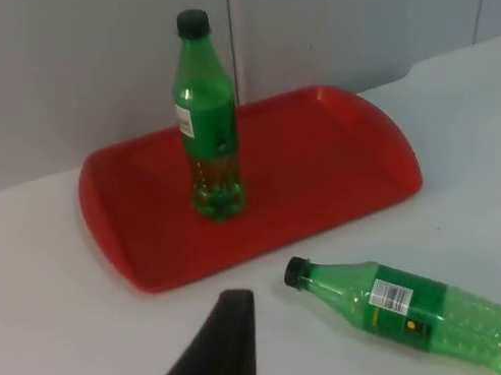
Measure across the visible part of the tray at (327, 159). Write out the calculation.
Real span ~ 38.6 cm
Opposite edges: (93, 235), (396, 125)
Span in pixels = sqrt((396 - 93)**2 + (235 - 125)**2) = 322 px
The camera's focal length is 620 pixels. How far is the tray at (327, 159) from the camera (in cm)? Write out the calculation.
Depth = focal length * real span / span in pixels = 620 * 38.6 / 322 = 74.3 cm
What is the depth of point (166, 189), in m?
0.742
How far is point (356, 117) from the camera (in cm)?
82.1
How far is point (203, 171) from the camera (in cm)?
65.9
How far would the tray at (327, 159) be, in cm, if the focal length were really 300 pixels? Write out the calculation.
Depth = focal length * real span / span in pixels = 300 * 38.6 / 322 = 36.0 cm
